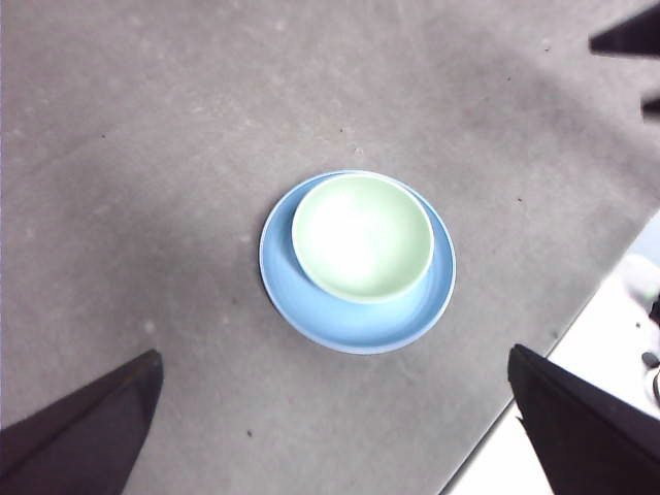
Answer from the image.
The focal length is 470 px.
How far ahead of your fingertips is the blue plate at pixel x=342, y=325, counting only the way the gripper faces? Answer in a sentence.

The approach depth from the fingertips to the blue plate at pixel x=342, y=325 is about 30.0 cm.

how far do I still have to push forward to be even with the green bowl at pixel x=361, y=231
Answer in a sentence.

The gripper's remaining advance to be level with the green bowl at pixel x=361, y=231 is 37.0 cm.

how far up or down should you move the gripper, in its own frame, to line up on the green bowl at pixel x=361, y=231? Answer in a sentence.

The up/down offset of the green bowl at pixel x=361, y=231 from the tool axis, in the end effector's frame, is 8.8 cm down.

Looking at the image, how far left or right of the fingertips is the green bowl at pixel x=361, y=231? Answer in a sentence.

Centering the tool tip on the green bowl at pixel x=361, y=231 calls for a sideways translation of 2.4 cm right.

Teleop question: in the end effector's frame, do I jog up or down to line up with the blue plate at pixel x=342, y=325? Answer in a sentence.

To aim directly at the blue plate at pixel x=342, y=325, the end effector must shift, in its own frame, down.

